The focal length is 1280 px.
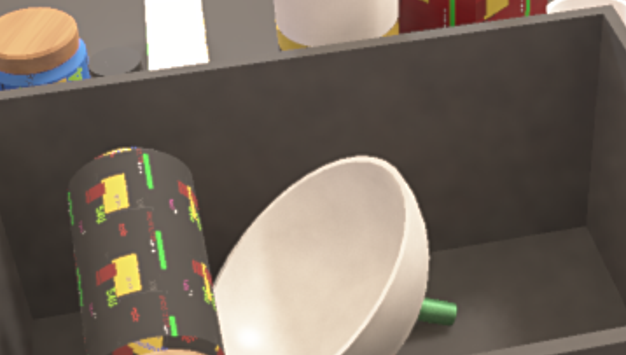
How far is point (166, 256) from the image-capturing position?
638mm

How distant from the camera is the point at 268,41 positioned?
1.055 meters

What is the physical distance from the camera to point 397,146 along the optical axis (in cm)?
78.0

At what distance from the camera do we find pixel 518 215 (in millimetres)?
832

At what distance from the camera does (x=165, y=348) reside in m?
0.609

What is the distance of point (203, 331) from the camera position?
2.037 ft

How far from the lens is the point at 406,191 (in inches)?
24.83

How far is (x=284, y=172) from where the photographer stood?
77.9 centimetres
